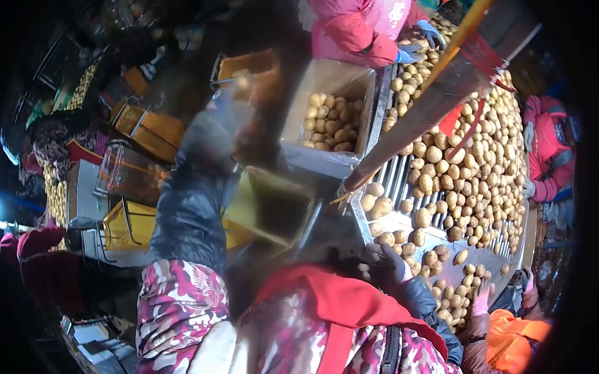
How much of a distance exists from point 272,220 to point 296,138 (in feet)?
2.25

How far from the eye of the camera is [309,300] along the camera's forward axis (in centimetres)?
21.5

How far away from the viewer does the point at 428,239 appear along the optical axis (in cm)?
51.2

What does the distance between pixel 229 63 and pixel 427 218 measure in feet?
3.58

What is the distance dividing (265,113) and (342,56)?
419mm

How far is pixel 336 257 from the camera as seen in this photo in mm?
1232

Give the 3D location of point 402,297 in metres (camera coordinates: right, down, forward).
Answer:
(0.220, 0.233, 0.323)

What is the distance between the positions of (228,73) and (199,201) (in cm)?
87.7

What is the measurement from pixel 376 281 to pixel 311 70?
28.37 inches

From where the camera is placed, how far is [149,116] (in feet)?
2.65

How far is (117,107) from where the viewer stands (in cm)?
115.2

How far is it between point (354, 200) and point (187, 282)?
42.9cm

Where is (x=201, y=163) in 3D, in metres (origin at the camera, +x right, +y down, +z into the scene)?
(-0.165, -0.040, 0.300)

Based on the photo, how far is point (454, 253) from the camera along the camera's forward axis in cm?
49.4

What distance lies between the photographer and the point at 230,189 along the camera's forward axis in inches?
14.52

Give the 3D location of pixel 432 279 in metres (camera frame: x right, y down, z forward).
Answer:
(0.458, 0.314, 0.499)

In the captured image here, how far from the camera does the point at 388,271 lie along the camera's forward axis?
376 millimetres

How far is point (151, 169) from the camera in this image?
1100mm
